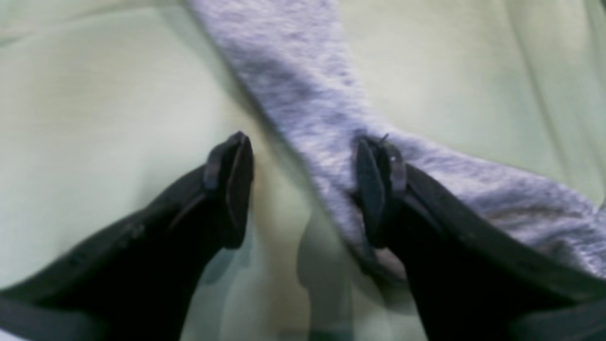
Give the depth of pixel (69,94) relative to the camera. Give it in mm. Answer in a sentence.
I'd estimate 112 millimetres.
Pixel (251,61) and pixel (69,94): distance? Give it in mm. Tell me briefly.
Estimated: 81 millimetres.
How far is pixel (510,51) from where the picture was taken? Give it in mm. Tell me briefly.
Estimated at 162 millimetres.
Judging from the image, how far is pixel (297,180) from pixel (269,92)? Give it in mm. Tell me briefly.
Straight line: 44 millimetres.
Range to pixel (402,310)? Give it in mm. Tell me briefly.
Roughly 119 millimetres.
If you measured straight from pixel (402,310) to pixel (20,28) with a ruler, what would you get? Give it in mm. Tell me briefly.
approx 222 millimetres
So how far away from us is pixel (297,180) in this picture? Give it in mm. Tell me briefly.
Roughly 120 millimetres from the viewpoint.
